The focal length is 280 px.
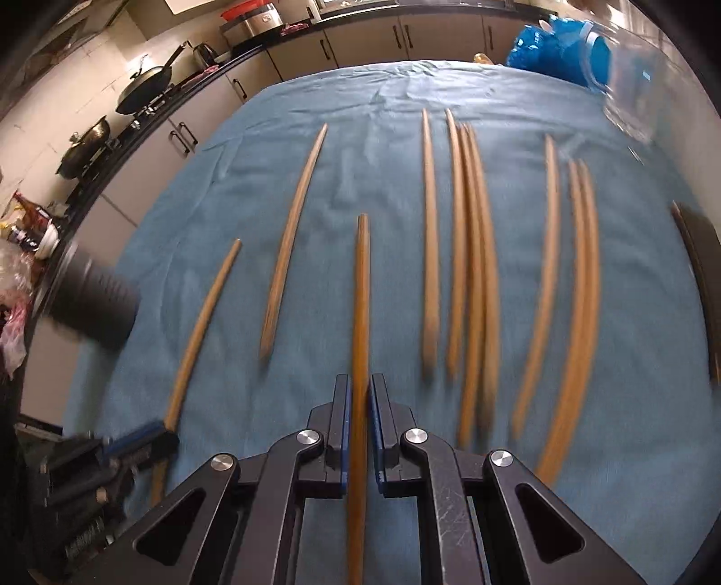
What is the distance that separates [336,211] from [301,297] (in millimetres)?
68

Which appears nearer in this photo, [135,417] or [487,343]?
[487,343]

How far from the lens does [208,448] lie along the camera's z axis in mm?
134

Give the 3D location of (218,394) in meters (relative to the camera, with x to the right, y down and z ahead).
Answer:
(-0.083, 0.051, 0.148)

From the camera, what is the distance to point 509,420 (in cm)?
10.5

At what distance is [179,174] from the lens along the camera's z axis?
1.030 ft

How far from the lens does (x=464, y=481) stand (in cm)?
6.3

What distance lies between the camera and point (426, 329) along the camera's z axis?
0.132 meters

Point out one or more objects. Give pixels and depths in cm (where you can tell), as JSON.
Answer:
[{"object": "smaller group", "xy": [581, 279], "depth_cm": 11.7}, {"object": "single loose chopstick", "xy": [290, 234], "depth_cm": 18.0}, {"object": "clear glass pitcher", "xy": [640, 89]}, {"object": "blue plastic bag", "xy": [550, 49]}]

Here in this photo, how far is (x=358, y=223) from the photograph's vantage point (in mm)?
173

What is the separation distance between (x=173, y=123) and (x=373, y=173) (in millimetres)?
1075

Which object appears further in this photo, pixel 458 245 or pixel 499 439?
pixel 458 245

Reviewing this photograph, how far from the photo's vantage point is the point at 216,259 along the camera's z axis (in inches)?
7.77

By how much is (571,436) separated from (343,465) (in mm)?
107

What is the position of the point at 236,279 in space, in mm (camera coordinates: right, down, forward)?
(-84, -22, 182)

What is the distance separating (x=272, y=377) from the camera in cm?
14.4

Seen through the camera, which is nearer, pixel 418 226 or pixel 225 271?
pixel 418 226

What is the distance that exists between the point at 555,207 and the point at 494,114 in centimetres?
13.9
